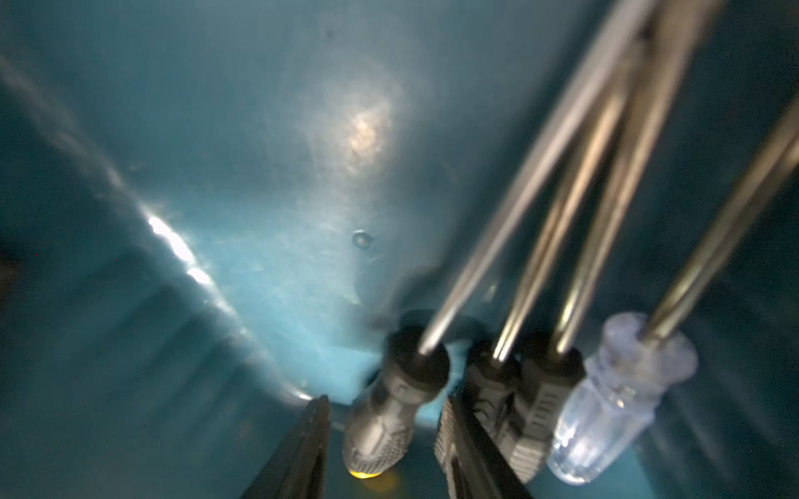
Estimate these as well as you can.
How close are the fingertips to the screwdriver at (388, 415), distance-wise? 0.2 centimetres
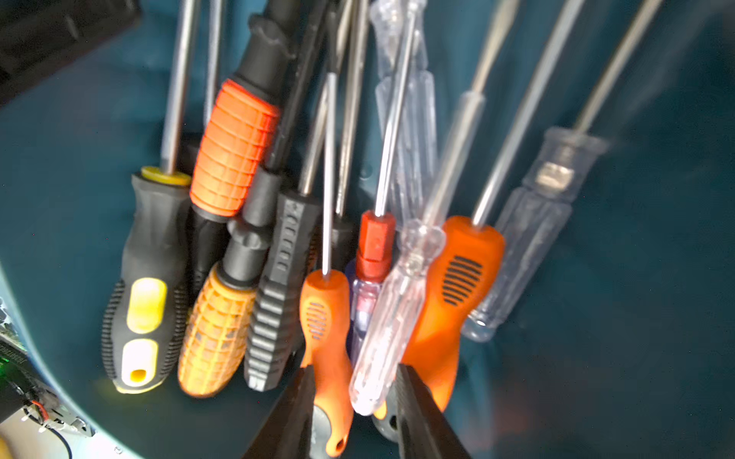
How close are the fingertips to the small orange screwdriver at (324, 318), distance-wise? 2.8 centimetres
